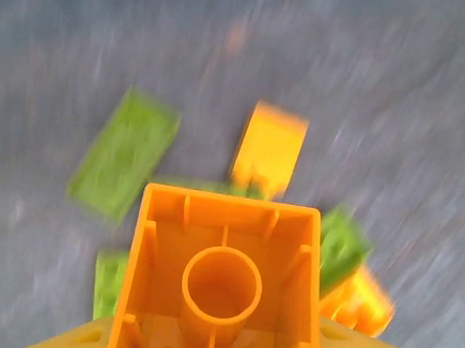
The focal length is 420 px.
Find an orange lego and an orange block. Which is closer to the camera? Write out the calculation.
Orange lego: pixel (211, 272), depth ≈ 7.7 cm
Orange block: pixel (358, 304), depth ≈ 22.1 cm
Depths: 7.7 < 22.1
Closer to the camera: orange lego
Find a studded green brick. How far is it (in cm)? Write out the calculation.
Location: (115, 169)
Endpoints: (90, 208), (157, 103)
Apparent size = √((157 - 90)² + (208 - 103)²) = 125 px
Real size ≈ 6.6 cm
Depth = focal length · real size / apparent size = 420 · 6.6 / 125 = 22.2 cm
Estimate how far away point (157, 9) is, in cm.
24.6
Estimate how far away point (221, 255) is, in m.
0.071
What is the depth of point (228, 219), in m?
0.078
